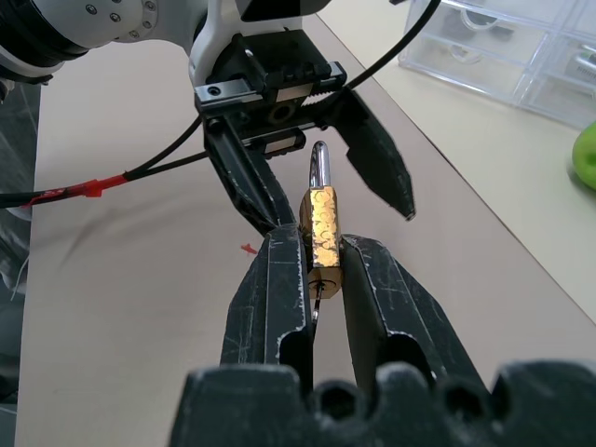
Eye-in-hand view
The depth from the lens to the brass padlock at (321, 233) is 0.096 m.
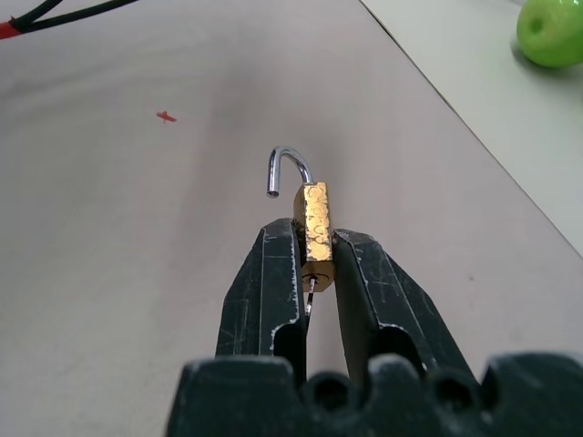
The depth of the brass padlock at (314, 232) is 0.098 m.
